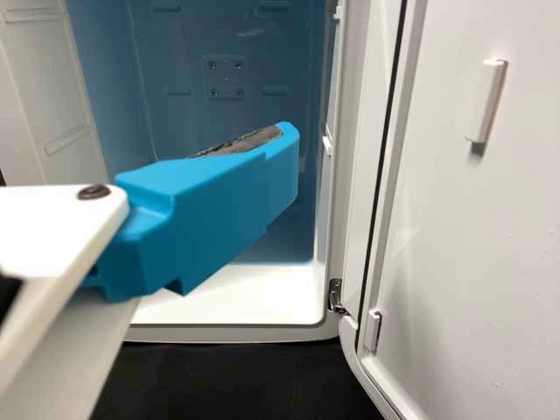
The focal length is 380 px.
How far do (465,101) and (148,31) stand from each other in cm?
35.2

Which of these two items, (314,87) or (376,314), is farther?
(314,87)

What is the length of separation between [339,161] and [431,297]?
109 millimetres

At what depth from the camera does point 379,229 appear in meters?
0.248

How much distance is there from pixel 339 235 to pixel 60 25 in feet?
0.871

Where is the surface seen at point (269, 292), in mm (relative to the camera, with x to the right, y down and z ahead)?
(-6, 81, 374)

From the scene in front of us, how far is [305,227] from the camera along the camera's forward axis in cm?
46.7

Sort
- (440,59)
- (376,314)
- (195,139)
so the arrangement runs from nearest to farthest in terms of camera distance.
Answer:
(440,59) < (376,314) < (195,139)

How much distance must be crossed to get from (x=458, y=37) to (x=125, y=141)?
1.100ft

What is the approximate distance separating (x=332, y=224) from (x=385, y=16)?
144 millimetres

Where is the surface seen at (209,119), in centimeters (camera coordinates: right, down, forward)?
(-8.1, -11.0, 46.0)

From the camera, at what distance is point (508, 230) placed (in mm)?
170

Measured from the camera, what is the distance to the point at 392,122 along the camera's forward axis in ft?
0.721

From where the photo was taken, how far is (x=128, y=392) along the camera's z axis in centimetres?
31.7

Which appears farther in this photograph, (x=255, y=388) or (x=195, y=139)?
(x=195, y=139)

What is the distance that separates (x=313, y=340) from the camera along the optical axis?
13.71 inches

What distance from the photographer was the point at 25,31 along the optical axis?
255mm

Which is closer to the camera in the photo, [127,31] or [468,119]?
[468,119]

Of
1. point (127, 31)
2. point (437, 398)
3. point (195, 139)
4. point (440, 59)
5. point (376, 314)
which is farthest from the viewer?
point (195, 139)

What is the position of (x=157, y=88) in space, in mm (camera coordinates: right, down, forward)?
(-136, -140, 441)

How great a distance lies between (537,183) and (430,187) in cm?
5.8

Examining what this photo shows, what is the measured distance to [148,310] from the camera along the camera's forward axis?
14.07 inches

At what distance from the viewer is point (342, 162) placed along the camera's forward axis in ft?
0.888
